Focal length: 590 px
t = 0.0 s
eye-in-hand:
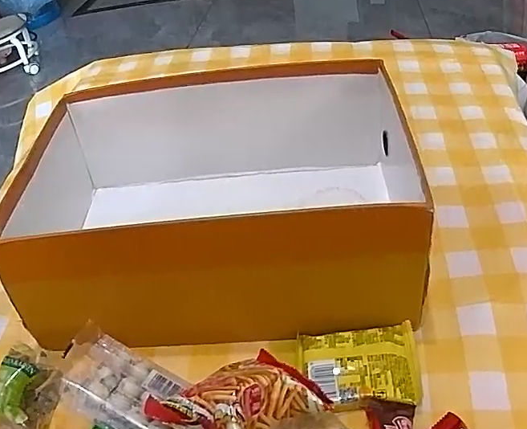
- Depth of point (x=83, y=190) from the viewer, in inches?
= 22.6
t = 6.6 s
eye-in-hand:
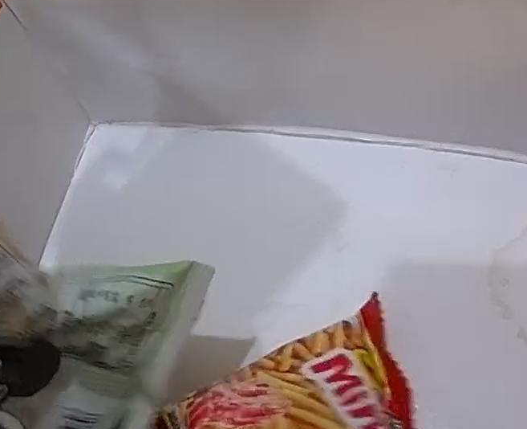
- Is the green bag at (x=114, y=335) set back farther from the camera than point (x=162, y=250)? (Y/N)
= N
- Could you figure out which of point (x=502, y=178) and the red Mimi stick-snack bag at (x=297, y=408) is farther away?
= point (x=502, y=178)
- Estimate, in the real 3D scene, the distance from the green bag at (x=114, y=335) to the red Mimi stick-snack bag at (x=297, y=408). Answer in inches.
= 2.5
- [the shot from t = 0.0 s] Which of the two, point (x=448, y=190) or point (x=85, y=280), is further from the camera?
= point (x=448, y=190)
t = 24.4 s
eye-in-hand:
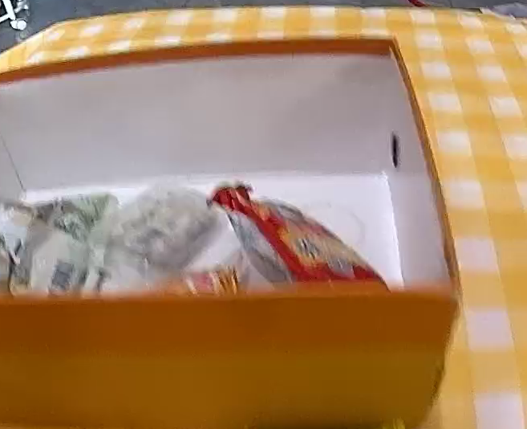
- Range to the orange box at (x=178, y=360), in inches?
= 9.9
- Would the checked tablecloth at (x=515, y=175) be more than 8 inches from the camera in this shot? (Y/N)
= Y
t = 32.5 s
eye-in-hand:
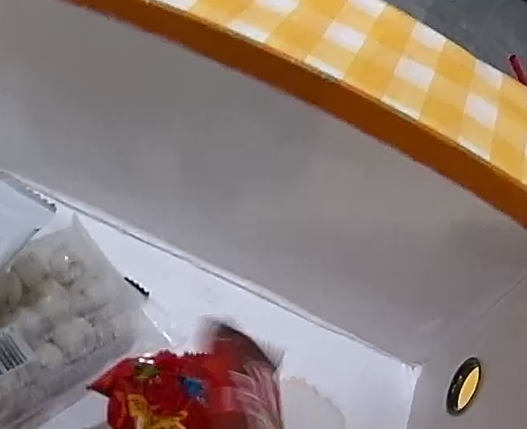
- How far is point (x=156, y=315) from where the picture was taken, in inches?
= 9.5
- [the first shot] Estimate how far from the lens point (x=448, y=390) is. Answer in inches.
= 14.9
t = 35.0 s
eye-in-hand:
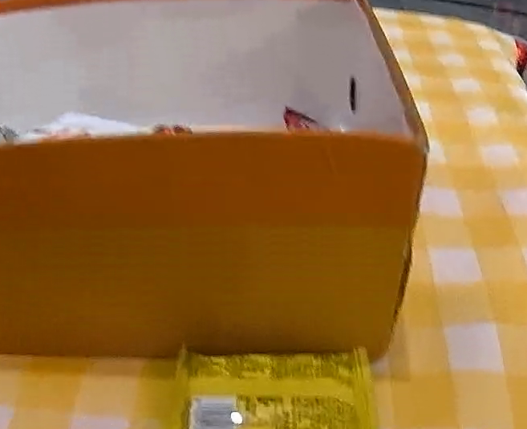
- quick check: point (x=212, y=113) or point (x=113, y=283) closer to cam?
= point (x=113, y=283)
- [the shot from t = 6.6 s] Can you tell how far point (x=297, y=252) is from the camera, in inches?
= 10.1
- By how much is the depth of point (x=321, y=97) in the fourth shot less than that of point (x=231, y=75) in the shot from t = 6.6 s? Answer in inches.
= 2.9
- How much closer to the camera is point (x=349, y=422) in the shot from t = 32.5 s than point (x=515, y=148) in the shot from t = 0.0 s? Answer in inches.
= 14.2
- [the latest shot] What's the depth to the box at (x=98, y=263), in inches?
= 9.1
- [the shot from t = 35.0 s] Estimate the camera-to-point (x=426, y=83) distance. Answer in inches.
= 20.3
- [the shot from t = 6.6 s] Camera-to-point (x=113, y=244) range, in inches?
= 11.1
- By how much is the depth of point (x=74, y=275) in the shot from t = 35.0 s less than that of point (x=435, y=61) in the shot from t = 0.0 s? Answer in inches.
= 21.2
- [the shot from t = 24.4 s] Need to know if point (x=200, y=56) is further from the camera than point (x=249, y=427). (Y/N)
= Y
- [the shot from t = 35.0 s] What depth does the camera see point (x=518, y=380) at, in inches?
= 10.0
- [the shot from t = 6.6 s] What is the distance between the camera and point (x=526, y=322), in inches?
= 8.6
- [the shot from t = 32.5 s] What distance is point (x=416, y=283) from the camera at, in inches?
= 8.9
